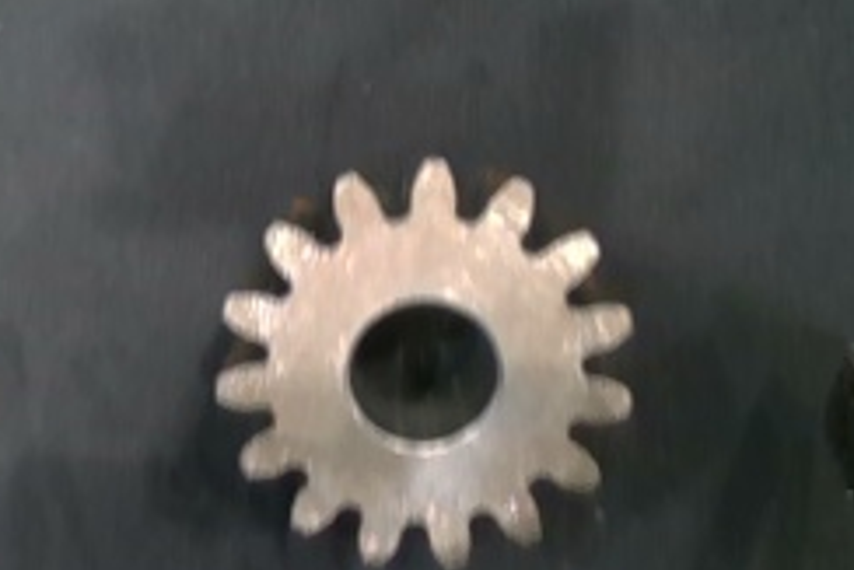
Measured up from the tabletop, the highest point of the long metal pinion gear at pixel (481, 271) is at 0.024 m.
